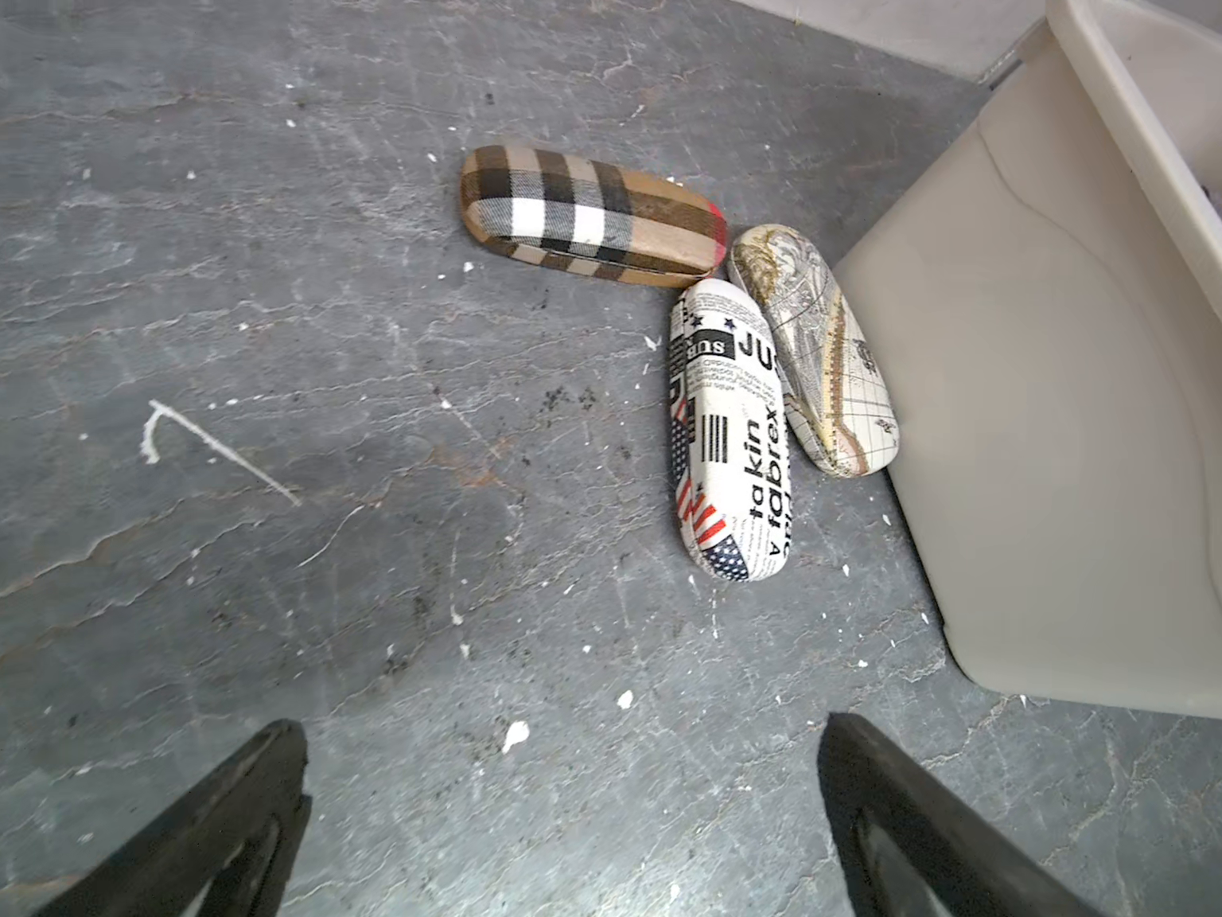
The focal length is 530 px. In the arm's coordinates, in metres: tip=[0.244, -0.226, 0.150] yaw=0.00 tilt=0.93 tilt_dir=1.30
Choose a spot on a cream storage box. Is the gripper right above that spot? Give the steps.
Cream storage box: at (1044, 415)
Where the gripper would land: (450, 731)
Error right in the picture ≈ 0.253 m
Error up in the picture ≈ 0.126 m
Picture right, in the arm's axes = (cos(yaw), sin(yaw)) = (cos(0.00), sin(0.00)) = (1.000, 0.000)
Picture up, in the arm's axes = (-sin(yaw), cos(yaw)) = (0.000, 1.000)
Move = error right × picture right + error up × picture up = 0.253 × (1.000, 0.000) + 0.126 × (0.000, 1.000) = (0.253, 0.126) m
Target = tip + move = (0.244, -0.226) + (0.253, 0.126) = (0.497, -0.100) m
Distance to move = √(0.253² + 0.126²) = 0.283 m
Lined up (within 0.02 m)? 0.283 ≥ 0.02, so no
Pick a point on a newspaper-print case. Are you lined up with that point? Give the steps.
Newspaper-print case: at (729, 431)
Where the gripper would land: (450, 731)
Error right in the picture ≈ 0.119 m
Error up in the picture ≈ 0.125 m
Picture right, in the arm's axes = (cos(yaw), sin(yaw)) = (cos(0.00), sin(0.00)) = (1.000, 0.000)
Picture up, in the arm's axes = (-sin(yaw), cos(yaw)) = (0.000, 1.000)
Move = error right × picture right + error up × picture up = 0.119 × (1.000, 0.000) + 0.125 × (0.000, 1.000) = (0.119, 0.125) m
Target = tip + move = (0.244, -0.226) + (0.119, 0.125) = (0.363, -0.101) m
Distance to move = √(0.119² + 0.125²) = 0.173 m
Lined up (within 0.02 m)? 0.173 ≥ 0.02, so no
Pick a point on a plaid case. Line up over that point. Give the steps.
Plaid case: at (594, 217)
Where the gripper would land: (450, 731)
Error right in the picture ≈ 0.048 m
Error up in the picture ≈ 0.227 m
Picture right, in the arm's axes = (cos(yaw), sin(yaw)) = (cos(0.00), sin(0.00)) = (1.000, 0.000)
Picture up, in the arm's axes = (-sin(yaw), cos(yaw)) = (0.000, 1.000)
Move = error right × picture right + error up × picture up = 0.048 × (1.000, 0.000) + 0.227 × (0.000, 1.000) = (0.048, 0.227) m
Target = tip + move = (0.244, -0.226) + (0.048, 0.227) = (0.292, 0.001) m
Distance to move = √(0.048² + 0.227²) = 0.232 m
Lined up before moving (within 0.02 m)? 0.232 ≥ 0.02, so no
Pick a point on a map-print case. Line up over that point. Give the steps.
Map-print case: at (817, 351)
Where the gripper would land: (450, 731)
Error right in the picture ≈ 0.191 m
Error up in the picture ≈ 0.186 m
Picture right, in the arm's axes = (cos(yaw), sin(yaw)) = (cos(0.00), sin(0.00)) = (1.000, 0.000)
Picture up, in the arm's axes = (-sin(yaw), cos(yaw)) = (0.000, 1.000)
Move = error right × picture right + error up × picture up = 0.191 × (1.000, 0.000) + 0.186 × (0.000, 1.000) = (0.191, 0.186) m
Target = tip + move = (0.244, -0.226) + (0.191, 0.186) = (0.435, -0.040) m
Distance to move = √(0.191² + 0.186²) = 0.267 m
Lined up before moving (within 0.02 m)? 0.267 ≥ 0.02, so no
